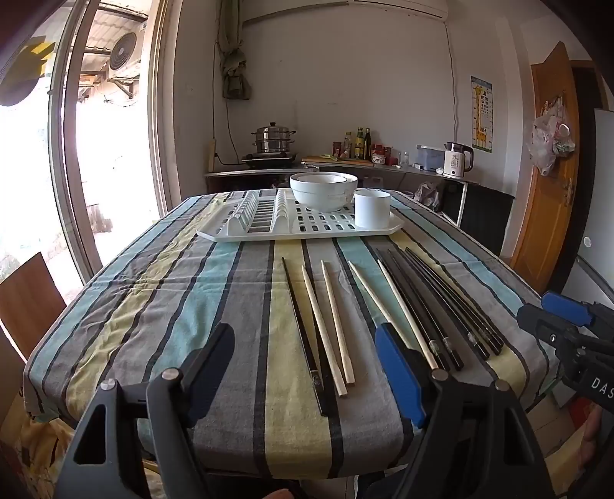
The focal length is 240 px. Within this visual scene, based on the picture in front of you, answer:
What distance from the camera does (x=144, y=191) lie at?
1.142m

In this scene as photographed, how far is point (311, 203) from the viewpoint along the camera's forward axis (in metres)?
0.492

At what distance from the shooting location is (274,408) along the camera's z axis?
0.145 meters

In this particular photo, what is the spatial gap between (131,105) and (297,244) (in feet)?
5.593

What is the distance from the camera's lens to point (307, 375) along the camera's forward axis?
0.172 meters

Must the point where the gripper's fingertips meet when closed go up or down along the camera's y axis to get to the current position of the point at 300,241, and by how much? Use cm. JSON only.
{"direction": "up", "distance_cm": 7.2}

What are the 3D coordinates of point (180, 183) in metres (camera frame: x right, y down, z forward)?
(-0.704, -0.465, 1.173)

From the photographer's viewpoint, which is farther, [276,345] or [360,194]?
[360,194]

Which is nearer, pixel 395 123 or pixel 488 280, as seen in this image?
pixel 488 280

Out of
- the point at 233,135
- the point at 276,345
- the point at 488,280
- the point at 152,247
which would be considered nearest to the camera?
the point at 276,345

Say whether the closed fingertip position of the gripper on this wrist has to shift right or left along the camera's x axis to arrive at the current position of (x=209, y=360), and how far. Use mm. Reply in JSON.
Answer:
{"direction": "left", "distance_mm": 36}

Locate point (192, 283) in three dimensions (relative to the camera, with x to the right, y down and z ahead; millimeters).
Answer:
(-143, 26, 282)

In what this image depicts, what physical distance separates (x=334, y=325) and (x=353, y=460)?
0.129 metres

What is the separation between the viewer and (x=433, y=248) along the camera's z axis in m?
0.371

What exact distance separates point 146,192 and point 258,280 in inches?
51.56

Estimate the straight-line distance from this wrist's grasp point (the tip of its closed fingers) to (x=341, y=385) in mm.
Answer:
70

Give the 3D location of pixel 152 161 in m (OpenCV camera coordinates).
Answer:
(-0.857, -0.584, 1.050)

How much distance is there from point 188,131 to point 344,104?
3.729 feet

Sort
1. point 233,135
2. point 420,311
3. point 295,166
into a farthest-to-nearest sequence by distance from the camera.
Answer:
1. point 233,135
2. point 295,166
3. point 420,311

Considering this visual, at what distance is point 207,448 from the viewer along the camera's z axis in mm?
112

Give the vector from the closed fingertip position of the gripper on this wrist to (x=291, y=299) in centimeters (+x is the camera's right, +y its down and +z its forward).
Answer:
(-1.3, 0.5, 12.6)

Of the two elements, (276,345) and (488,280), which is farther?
(488,280)

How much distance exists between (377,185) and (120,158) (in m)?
2.121

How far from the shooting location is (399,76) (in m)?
1.283

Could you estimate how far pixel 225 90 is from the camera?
1.377 meters

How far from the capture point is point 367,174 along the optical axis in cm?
161.6

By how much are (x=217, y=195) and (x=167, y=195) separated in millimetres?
711
